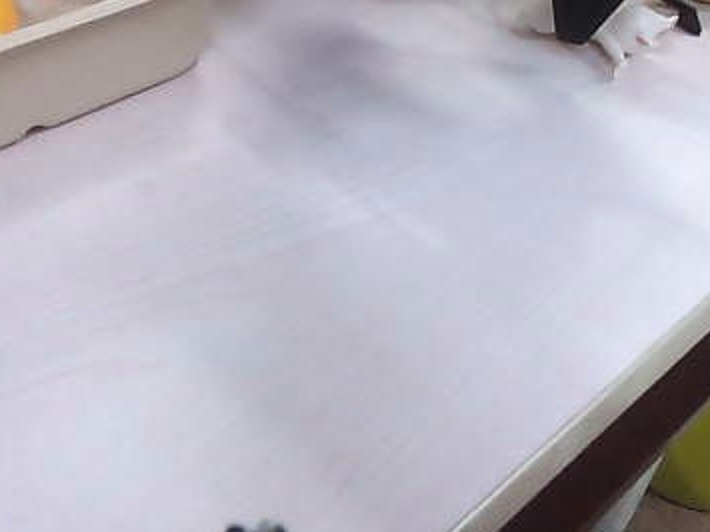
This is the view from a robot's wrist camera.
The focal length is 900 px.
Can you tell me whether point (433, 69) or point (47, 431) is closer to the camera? point (47, 431)
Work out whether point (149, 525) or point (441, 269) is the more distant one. point (441, 269)
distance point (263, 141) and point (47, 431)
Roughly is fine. 12 cm
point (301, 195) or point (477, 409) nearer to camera point (477, 409)
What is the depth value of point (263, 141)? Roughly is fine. 30 cm
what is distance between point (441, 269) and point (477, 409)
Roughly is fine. 5 cm
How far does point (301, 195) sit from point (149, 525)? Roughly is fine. 12 cm
